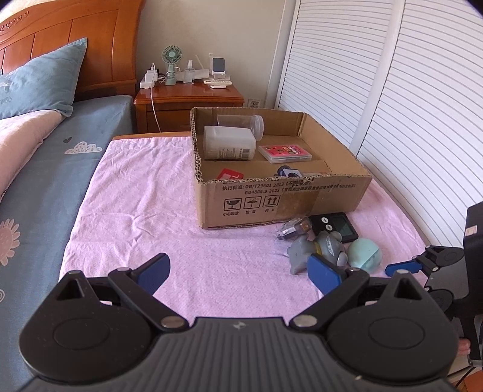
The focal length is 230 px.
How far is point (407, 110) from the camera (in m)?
0.462
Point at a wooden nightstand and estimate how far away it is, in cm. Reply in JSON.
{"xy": [173, 101], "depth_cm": 83.7}
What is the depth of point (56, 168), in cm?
45.4
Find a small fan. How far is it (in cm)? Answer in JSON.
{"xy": [171, 55], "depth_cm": 87.4}
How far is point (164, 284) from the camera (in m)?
0.220
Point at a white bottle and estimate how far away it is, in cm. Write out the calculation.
Location: (230, 143)
Edge pixels: (203, 142), (256, 143)
Apparent size = √((256 − 203)² + (143 − 142)²) = 53 px
True size ≈ 8.6 cm
Depth = focal length × true size / apparent size = 230 × 8.6 / 53 = 37.3 cm
